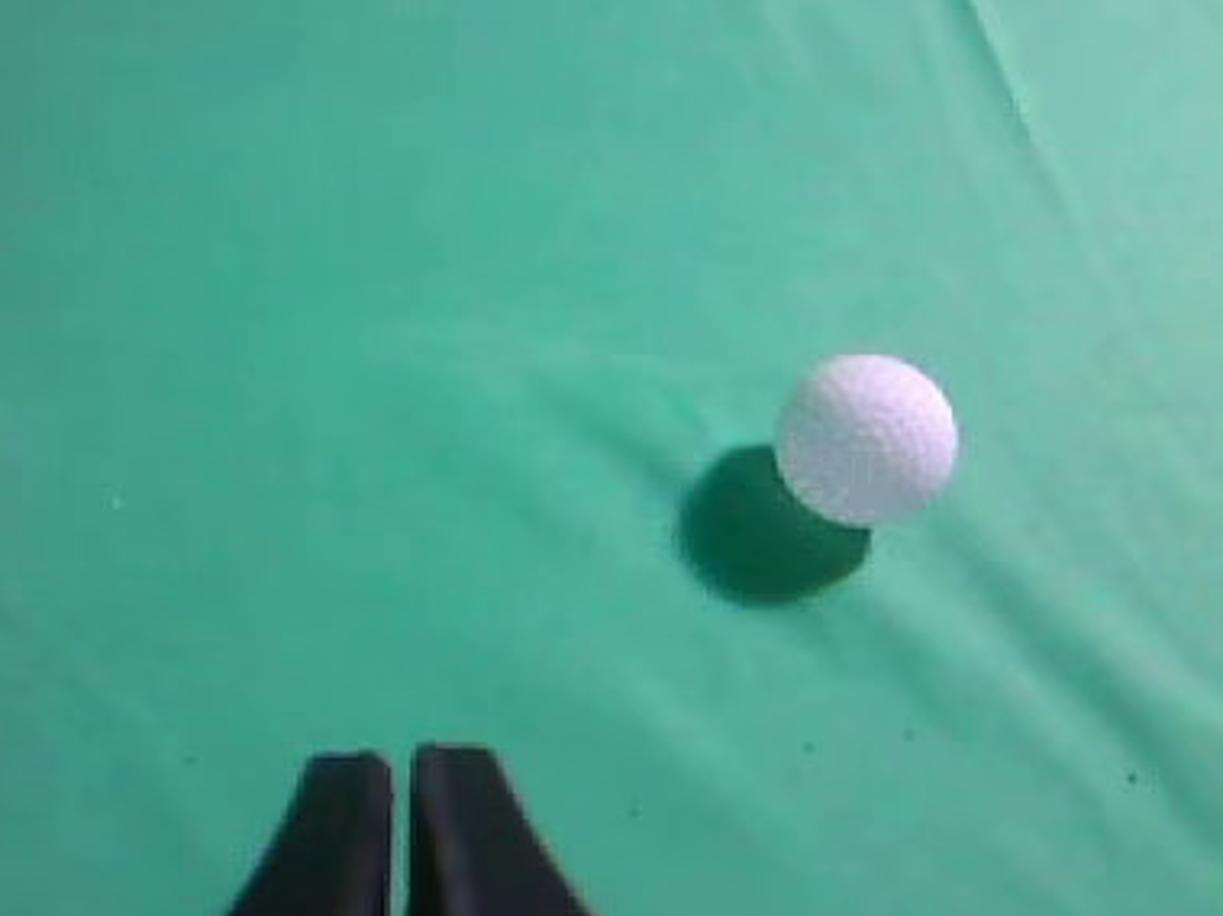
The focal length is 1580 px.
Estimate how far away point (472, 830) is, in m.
0.103
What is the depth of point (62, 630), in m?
0.322
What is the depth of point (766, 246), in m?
0.436
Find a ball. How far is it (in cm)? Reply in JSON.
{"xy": [869, 430], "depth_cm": 35.4}
